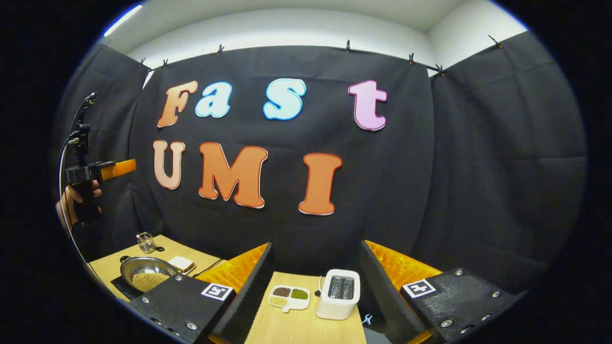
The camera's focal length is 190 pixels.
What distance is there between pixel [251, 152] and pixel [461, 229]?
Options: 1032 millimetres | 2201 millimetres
1032 millimetres
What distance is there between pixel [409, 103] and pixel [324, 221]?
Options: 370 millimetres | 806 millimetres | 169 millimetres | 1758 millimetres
806 millimetres
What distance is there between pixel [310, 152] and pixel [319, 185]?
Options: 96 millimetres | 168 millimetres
168 millimetres
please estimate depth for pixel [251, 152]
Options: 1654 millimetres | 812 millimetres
812 millimetres
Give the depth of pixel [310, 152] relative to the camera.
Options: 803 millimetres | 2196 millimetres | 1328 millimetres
803 millimetres
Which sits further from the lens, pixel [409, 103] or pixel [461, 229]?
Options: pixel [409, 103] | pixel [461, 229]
pixel [409, 103]
